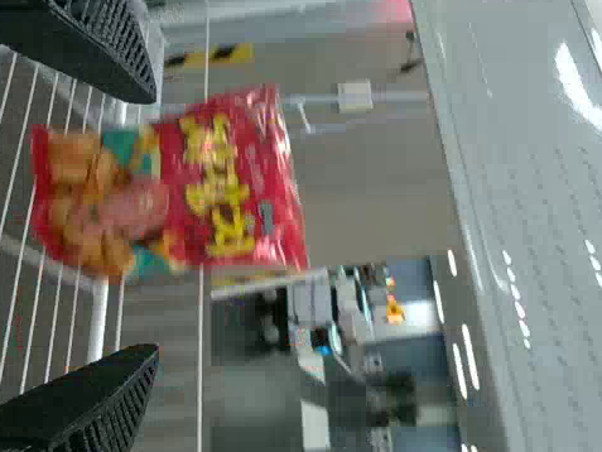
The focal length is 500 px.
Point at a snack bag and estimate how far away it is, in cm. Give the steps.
Location: (192, 190)
Edge pixels: (32, 224), (293, 176)
Span in pixels = √((293 - 32)² + (224 - 176)²) = 265 px
Actual span ≈ 21.8 cm
Depth = focal length × actual span / span in pixels = 500 × 21.8 / 265 = 41.1 cm
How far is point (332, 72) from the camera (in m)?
1.852
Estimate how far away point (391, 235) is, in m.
2.061
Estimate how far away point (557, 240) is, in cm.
44.6
